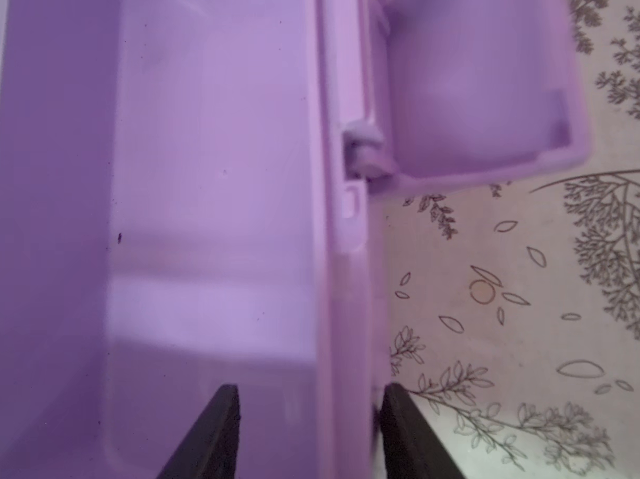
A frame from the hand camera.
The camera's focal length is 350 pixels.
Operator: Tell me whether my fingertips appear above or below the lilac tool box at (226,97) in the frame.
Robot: The fingertips appear below the lilac tool box at (226,97) in the frame.
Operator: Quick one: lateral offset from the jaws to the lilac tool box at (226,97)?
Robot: 3.4 centimetres to the left, more or less.
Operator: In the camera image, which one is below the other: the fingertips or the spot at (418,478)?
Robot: In the camera image, the spot at (418,478) is below the fingertips.
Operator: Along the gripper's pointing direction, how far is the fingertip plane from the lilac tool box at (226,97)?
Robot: 9.2 centimetres more.
